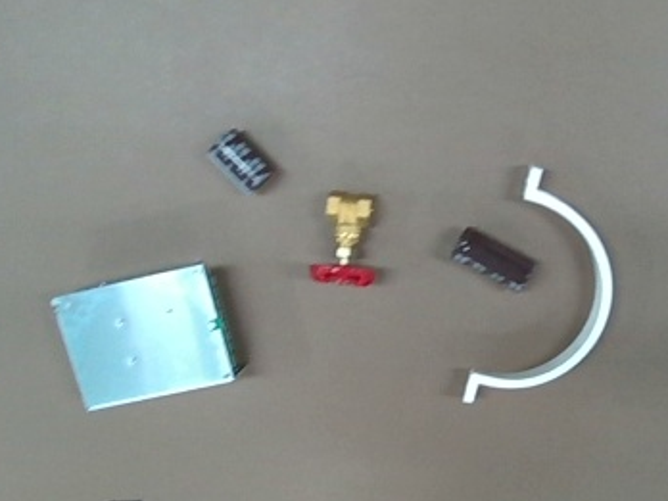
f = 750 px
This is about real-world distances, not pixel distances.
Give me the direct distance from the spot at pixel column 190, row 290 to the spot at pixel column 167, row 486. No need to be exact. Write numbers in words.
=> one hundred ninety-seven millimetres
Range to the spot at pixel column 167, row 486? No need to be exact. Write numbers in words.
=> six hundred seventy-nine millimetres
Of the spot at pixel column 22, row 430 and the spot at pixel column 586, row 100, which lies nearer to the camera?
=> the spot at pixel column 586, row 100
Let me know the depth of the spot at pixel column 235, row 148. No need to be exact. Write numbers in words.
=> five hundred ninety-eight millimetres
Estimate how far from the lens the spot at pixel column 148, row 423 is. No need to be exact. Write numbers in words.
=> six hundred seventy-one millimetres
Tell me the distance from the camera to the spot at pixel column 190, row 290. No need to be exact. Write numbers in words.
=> six hundred five millimetres
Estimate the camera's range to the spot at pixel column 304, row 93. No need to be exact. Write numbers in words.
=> six hundred four millimetres
